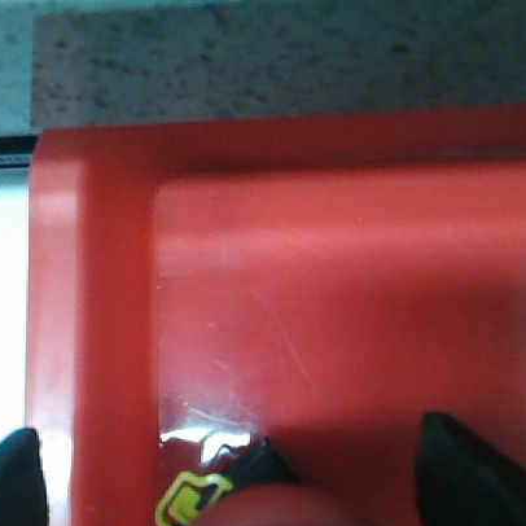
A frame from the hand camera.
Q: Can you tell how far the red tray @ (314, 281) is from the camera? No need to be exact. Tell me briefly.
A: Somewhere near 17 cm.
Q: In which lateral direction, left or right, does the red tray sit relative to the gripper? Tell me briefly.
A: Right, as far as I can tell.
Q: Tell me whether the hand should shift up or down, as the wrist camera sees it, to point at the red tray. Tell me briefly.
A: Up, in the image.
